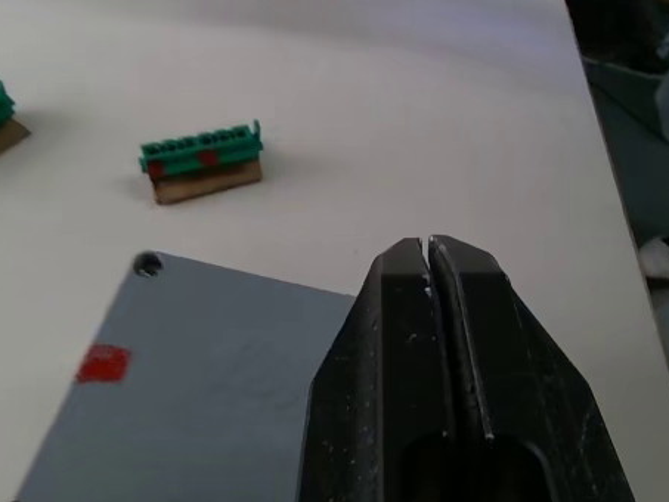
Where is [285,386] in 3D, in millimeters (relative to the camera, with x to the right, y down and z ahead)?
(-11, 32, 143)

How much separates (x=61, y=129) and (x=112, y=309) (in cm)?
13.6

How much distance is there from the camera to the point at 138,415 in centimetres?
13.7

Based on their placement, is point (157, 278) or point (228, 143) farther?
point (228, 143)

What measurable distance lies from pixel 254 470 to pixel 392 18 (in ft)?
0.86

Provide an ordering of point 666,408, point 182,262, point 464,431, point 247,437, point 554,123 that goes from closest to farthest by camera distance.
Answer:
point 464,431 → point 247,437 → point 182,262 → point 666,408 → point 554,123

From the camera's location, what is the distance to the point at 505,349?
0.07m

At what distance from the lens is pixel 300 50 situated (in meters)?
0.29

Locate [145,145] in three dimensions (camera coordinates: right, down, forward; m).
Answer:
(-0.073, -0.041, 0.230)

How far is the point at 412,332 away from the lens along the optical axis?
2.66 inches

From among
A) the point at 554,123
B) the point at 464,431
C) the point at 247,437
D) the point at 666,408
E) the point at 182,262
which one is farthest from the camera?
the point at 554,123

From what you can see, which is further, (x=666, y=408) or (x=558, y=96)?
(x=558, y=96)

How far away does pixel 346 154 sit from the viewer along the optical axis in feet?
0.86

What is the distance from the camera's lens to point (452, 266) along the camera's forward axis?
0.08m

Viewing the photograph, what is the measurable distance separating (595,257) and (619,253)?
0.01 metres

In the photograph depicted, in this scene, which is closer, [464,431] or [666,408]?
[464,431]

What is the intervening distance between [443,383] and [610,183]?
0.24 m

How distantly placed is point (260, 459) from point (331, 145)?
16.0cm

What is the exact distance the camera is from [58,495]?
0.13 m

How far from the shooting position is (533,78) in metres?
0.30

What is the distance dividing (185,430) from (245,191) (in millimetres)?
126

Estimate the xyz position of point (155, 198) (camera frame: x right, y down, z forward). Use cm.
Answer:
(-7.1, -2.1, 23.7)

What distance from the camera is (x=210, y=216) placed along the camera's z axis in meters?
0.24
